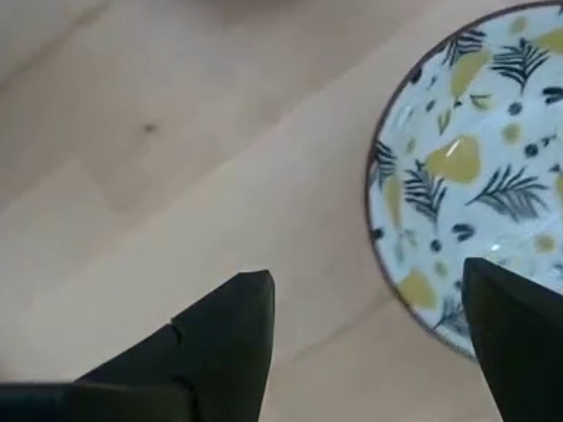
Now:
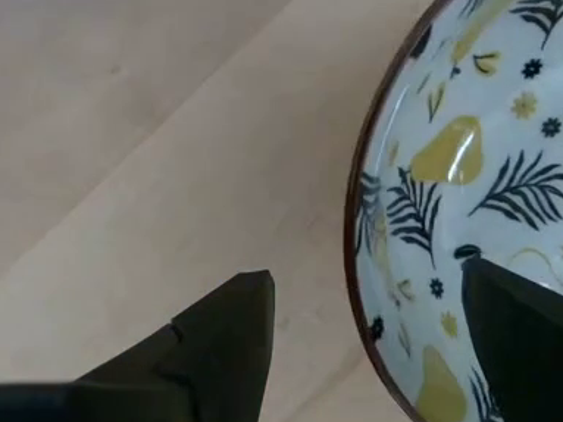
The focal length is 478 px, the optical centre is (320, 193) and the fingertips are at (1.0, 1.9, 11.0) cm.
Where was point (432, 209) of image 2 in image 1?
[440, 195]
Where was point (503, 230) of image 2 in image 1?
[492, 219]
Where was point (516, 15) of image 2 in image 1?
[496, 71]
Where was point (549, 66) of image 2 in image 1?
[527, 108]
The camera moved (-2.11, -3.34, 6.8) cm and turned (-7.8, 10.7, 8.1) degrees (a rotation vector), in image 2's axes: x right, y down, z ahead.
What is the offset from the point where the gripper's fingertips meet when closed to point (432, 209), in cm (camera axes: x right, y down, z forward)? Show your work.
Same point in image 1: (440, 195)
Lens distortion: small
Without the rotation = (440, 195) rotated by (7.8, -10.7, -8.1) degrees = (344, 120)
Shift in y = 120 − 209 = -89 px
Pixels from centre = 120 − 193 = -73 px
Depth = (focal length × move down − pixels from centre × move ahead) ÷ shift = (478 × (-3.34) − (-73) × 6.8) ÷ (-89) = (-1596.52 − (-496.4)) ÷ (-89) = -1100.12 ÷ (-89) = 12.4 cm
Right of the camera = (x − centre x) × depth ÷ focal length = (432 − 320) × 12.4 ÷ 478 = 2.9 cm
Down from the camera = (y − centre y) × depth ÷ focal length = (209 − 193) × 12.4 ÷ 478 = 0.4 cm
Offset = (right, down, depth) − fingertips = (2.9, 0.4, 12.4) − (1.0, 1.9, 11.0) = (1.9, -1.5, 1.4) cm
Between the fingers? no
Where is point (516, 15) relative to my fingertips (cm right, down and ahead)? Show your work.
Same point in image 1: (496, 71)
Lens distortion: small
Without the rotation = (496, 71) rotated by (7.8, -10.7, -8.1) degrees = (383, -11)
Shift in x = 383 − 516 = -133 px
Pixels from centre = 383 − 320 = 63 px
Depth = (focal length × move right − pixels from centre × move ahead) ÷ shift = (478 × (-2.11) − 63 × 6.8) ÷ (-133) = (-1008.58 − 428.4) ÷ (-133) = -1436.98 ÷ (-133) = 10.8 cm
Right of the camera = (x − centre x) × depth ÷ focal length = (516 − 320) × 10.8 ÷ 478 = 4.4 cm
Down from the camera = (y − centre y) × depth ÷ focal length = (15 − 193) × 10.8 ÷ 478 = -4.0 cm
Offset = (right, down, depth) − fingertips = (4.4, -4.0, 10.8) − (1.0, 1.9, 11.0) = (3.4, -5.9, -0.2) cm
Between the fingers? no
